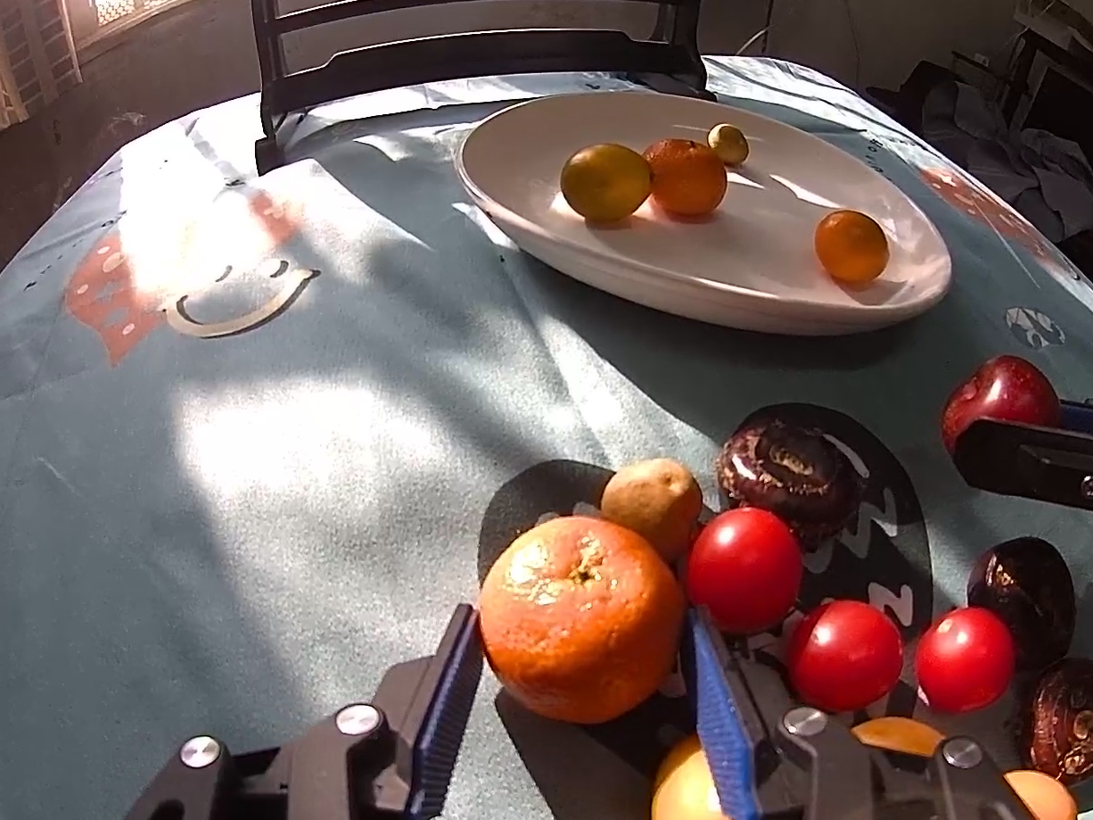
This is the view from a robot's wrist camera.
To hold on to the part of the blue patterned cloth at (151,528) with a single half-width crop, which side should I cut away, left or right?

right

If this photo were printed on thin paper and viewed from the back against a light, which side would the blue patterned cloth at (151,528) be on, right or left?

right

